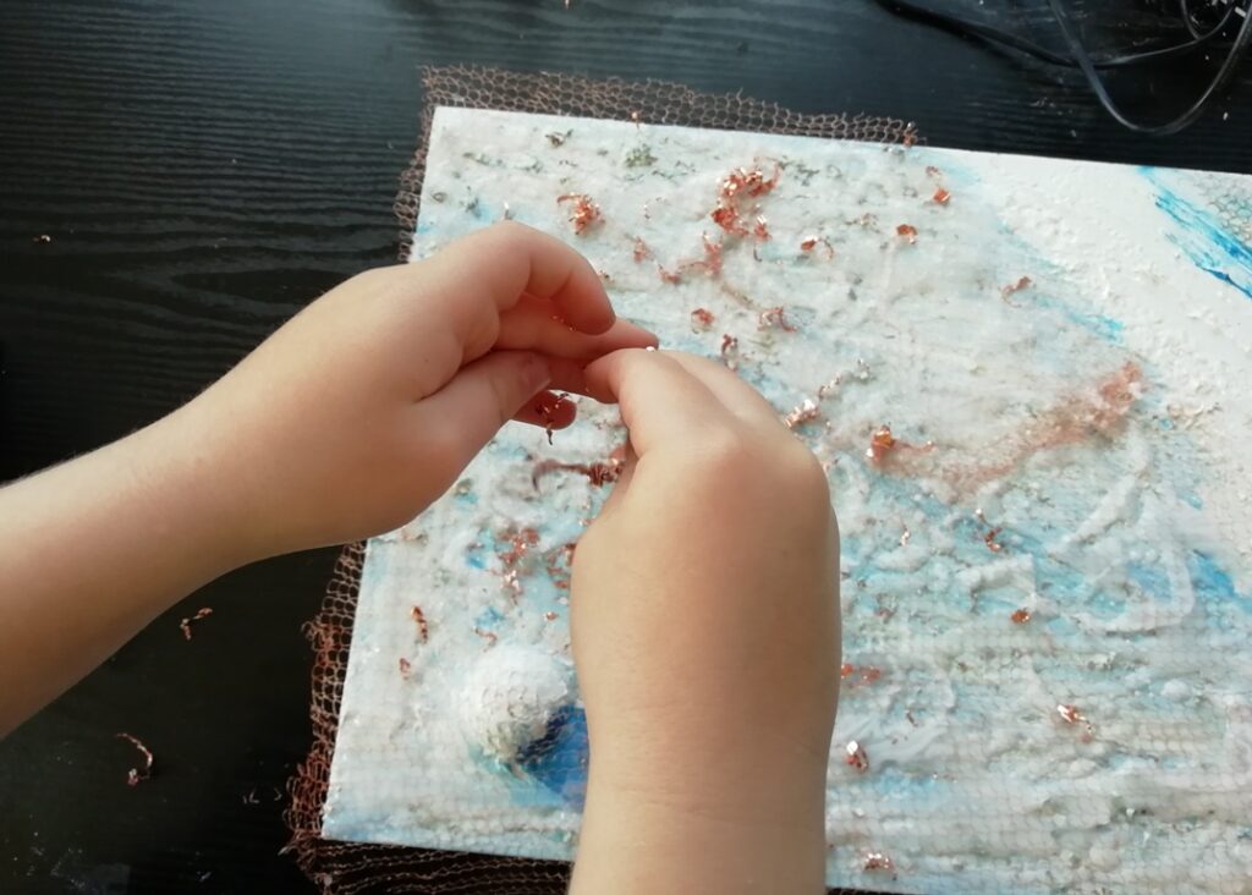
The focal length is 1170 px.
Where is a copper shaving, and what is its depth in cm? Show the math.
Location: (582, 468)
Edges: (532, 471), (620, 472)
Size in pixels = √((620 - 532)² + (472 - 471)²) = 88 px
Physical size ≈ 2.4 cm
Depth = focal length × physical size / size in pixels = 1170 × 2.4 / 88 = 31.9 cm
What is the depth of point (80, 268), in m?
0.340
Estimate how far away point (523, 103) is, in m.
0.351
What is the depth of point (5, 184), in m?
0.346
